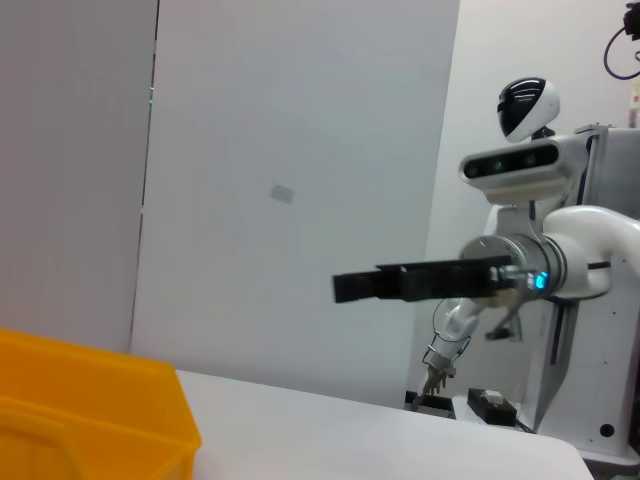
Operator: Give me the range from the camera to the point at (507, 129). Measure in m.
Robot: 2.008 metres
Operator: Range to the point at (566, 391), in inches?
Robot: 77.0 inches
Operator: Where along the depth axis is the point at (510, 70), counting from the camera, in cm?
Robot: 241.7 centimetres
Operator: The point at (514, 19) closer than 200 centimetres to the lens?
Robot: no
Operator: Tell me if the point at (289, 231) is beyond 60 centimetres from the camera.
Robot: yes
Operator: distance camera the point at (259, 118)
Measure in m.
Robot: 0.831 metres
